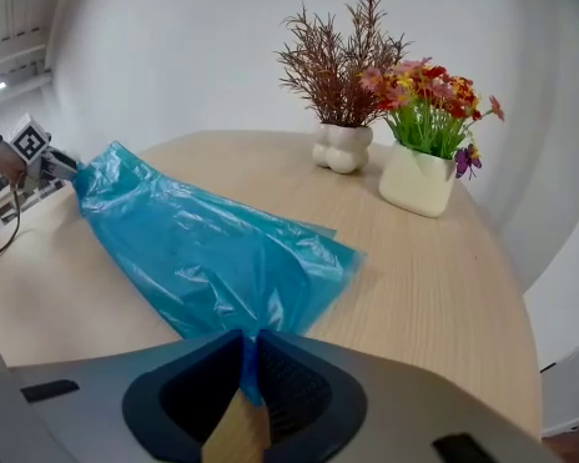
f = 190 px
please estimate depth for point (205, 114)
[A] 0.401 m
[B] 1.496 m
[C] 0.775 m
C
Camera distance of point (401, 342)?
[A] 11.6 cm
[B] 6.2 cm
A
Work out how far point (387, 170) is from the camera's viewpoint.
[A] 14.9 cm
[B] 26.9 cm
B
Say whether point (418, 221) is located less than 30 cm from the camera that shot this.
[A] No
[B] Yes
B
